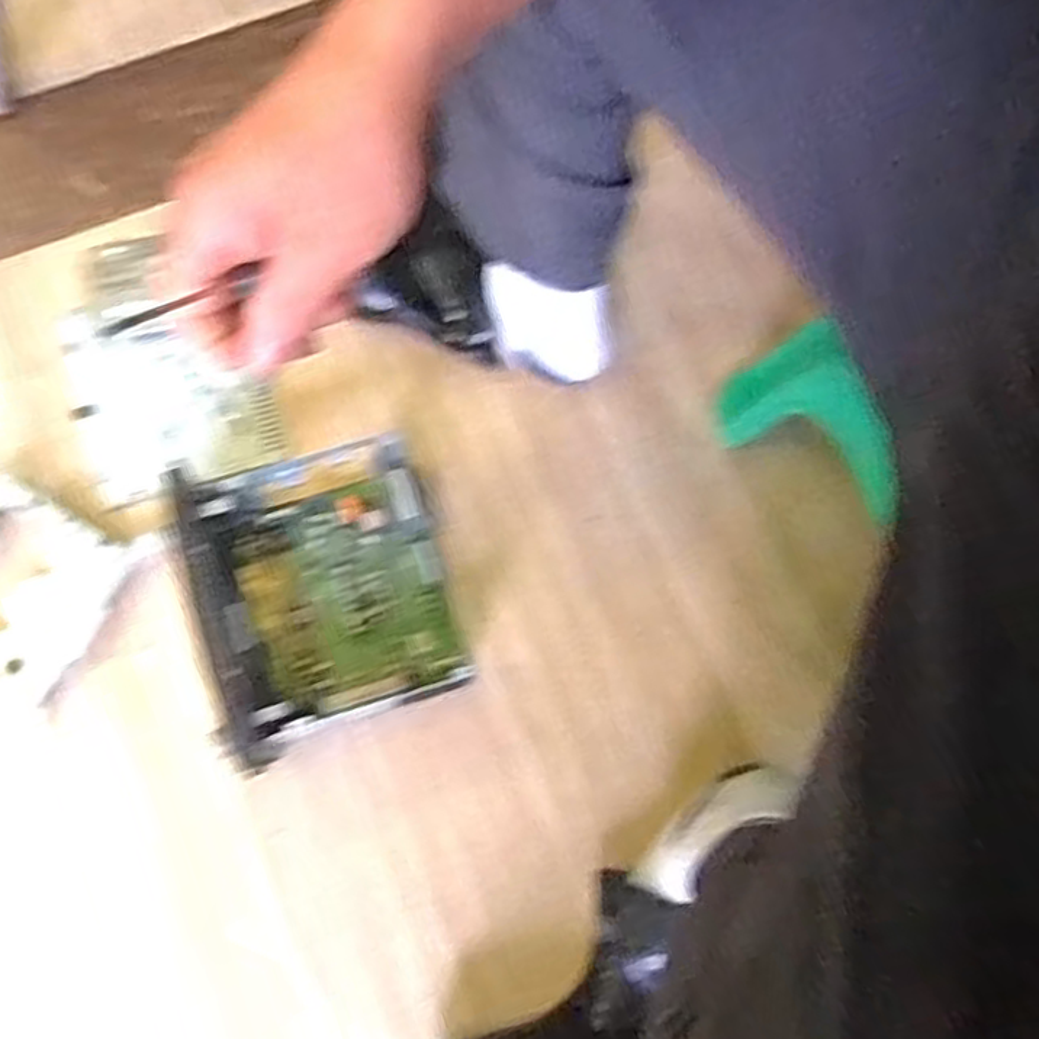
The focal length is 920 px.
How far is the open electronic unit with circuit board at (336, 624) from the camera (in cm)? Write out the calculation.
Edge pixels: (182, 469), (260, 772)
Actual size ≈ 22.5 cm
Size in pixels = √((260 - 182)² + (772 - 469)²) = 313 px
Distance from the camera = focal length · actual size / size in pixels = 920 · 22.5 / 313 = 66.1 cm
